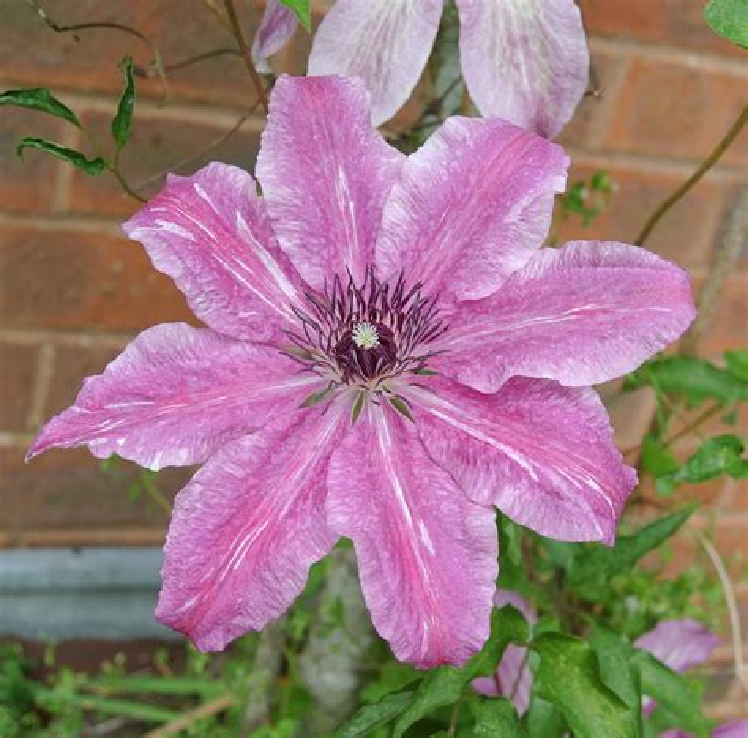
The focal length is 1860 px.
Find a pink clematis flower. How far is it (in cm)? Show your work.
Pixel: (366, 366)
Edge pixels: (163, 570), (565, 167)
Apparent size = √((565 - 163)² + (570 - 167)²) = 569 px
True size ≈ 12.9 cm
Distance = focal length · true size / apparent size = 1860 · 12.9 / 569 = 42.2 cm
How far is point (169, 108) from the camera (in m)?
0.652
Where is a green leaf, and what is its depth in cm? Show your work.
Pixel: (620, 554)
Edge pixels: (570, 584), (693, 508)
Apparent size = √((693 - 570)² + (584 - 508)²) = 145 px
True size ≈ 4.2 cm
Distance = focal length · true size / apparent size = 1860 · 4.2 / 145 = 53.9 cm
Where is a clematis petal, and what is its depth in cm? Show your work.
Pixel: (177, 399)
Edge pixels: (35, 440), (319, 380)
Apparent size = √((319 - 35)² + (440 - 380)²) = 290 px
True size ≈ 6.5 cm
Distance = focal length · true size / apparent size = 1860 · 6.5 / 290 = 41.7 cm
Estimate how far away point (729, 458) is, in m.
0.520
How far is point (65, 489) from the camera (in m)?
0.763
